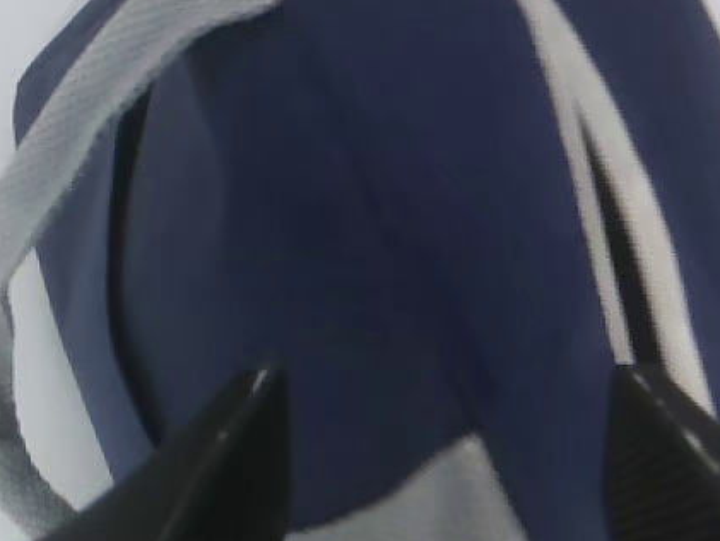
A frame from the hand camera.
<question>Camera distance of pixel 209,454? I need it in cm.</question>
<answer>9 centimetres</answer>
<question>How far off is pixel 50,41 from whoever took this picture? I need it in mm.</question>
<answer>345 millimetres</answer>
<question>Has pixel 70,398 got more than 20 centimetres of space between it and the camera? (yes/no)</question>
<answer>yes</answer>
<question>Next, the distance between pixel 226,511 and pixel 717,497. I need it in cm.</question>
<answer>5 centimetres</answer>
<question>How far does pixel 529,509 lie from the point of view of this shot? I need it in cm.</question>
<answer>13 centimetres</answer>
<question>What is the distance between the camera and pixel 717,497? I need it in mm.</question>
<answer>82 millimetres</answer>
